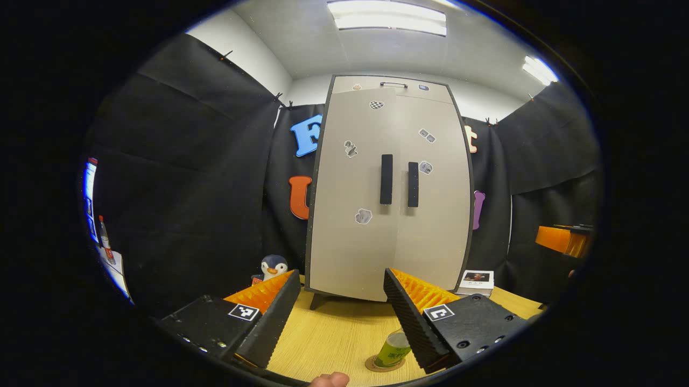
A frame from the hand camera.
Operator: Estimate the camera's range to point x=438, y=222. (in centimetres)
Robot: About 41.4 centimetres.
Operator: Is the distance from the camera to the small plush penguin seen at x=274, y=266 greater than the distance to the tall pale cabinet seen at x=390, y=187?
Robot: Yes.
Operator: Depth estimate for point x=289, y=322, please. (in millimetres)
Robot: About 389 millimetres.
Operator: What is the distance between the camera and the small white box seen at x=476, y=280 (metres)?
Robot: About 0.457 metres.
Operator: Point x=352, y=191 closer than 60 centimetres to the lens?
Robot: Yes.
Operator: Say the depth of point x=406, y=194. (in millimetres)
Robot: About 433 millimetres.
